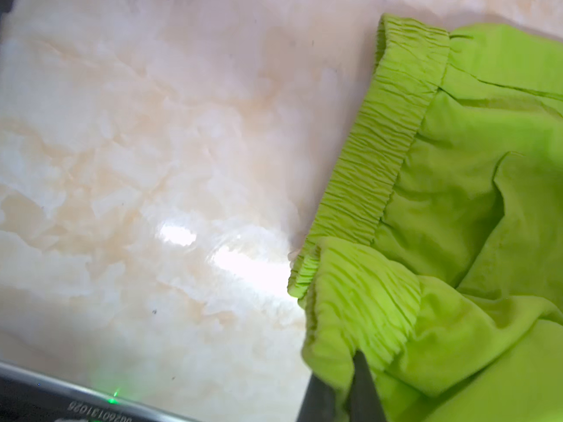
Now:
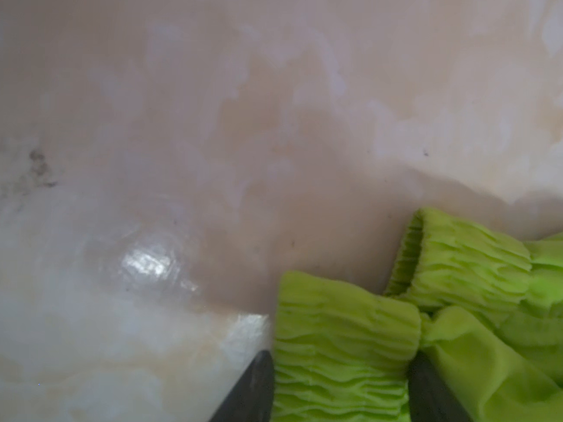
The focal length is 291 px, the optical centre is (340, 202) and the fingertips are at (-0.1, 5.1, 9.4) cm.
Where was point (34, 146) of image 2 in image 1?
out of view
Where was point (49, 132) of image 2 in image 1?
out of view
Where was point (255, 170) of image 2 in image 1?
out of view
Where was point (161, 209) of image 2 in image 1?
[249, 13]
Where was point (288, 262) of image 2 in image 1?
[310, 55]
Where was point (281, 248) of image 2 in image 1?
[307, 45]
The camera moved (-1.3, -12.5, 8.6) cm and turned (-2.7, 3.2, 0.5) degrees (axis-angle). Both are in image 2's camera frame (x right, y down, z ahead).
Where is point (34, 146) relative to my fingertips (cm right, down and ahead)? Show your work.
In image 1: out of view, so can't triangulate
Depth by eye: about 8.0 cm
Right of the camera = (x - centre x) * depth / focal length = (34 - 340) * 8.0 / 291 = -8.4 cm
Down from the camera = (y - centre y) * depth / focal length = (146 - 202) * 8.0 / 291 = -1.5 cm
Offset = (right, down, depth) - fingertips = (-8.4, -1.5, 8.0) - (-0.1, 5.1, 9.4) = (-8.3, -6.6, -1.4) cm
Would closing now pinch that exact spot? no
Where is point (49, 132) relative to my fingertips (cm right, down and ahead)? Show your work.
In image 1: out of view, so can't triangulate
Depth by eye: about 8.0 cm
Right of the camera = (x - centre x) * depth / focal length = (49 - 340) * 8.0 / 291 = -8.0 cm
Down from the camera = (y - centre y) * depth / focal length = (132 - 202) * 8.0 / 291 = -1.9 cm
Offset = (right, down, depth) - fingertips = (-8.0, -1.9, 8.0) - (-0.1, 5.1, 9.4) = (-7.9, -7.0, -1.4) cm
Would closing now pinch that exact spot? no
